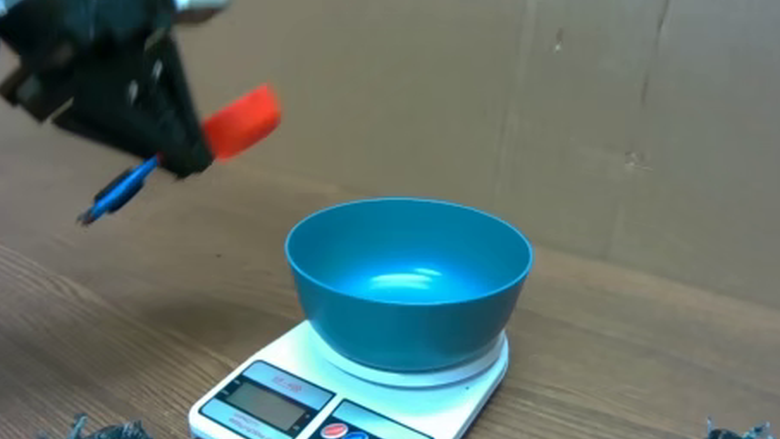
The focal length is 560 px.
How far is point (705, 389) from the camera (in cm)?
42.4
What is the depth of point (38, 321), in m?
0.45
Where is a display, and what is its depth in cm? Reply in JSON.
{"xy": [253, 400], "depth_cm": 35.1}
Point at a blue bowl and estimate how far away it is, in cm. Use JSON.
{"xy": [410, 265], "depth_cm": 46.1}
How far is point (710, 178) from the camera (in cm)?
55.1
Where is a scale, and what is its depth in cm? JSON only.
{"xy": [350, 429], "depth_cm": 33.3}
